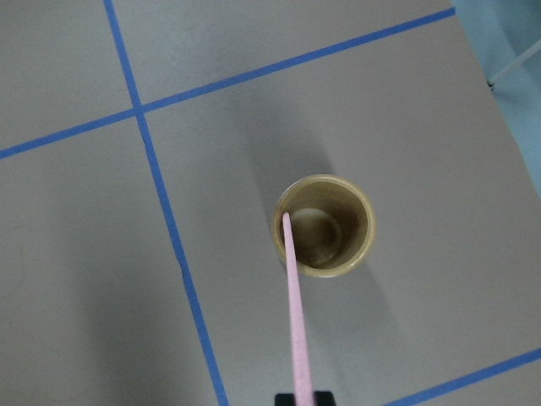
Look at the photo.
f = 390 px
| the tan cup seen at <323, 227> depth from viewpoint (centimeters) | 41.2 |
| camera-to-spot at <83, 131> distance (centimeters) | 46.1 |
| camera-to-spot at <106, 28> distance (centimeters) | 48.2 |
| the spot at <434, 107> range from camera (centimeters) | 46.4 |
| the spot at <25, 236> depth (centimeters) | 43.9 |
